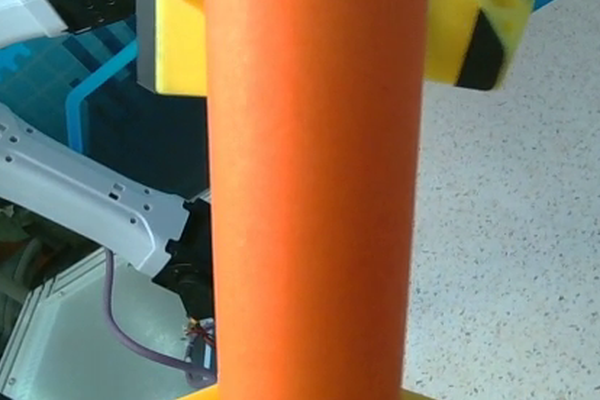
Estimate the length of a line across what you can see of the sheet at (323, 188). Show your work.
Physical size ≈ 1.7 cm
Edges: (212, 188), (415, 188)
Size in pixels = 415 - 212 = 203 px
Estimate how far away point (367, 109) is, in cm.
4.4
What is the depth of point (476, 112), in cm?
62.0
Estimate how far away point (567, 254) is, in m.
0.441
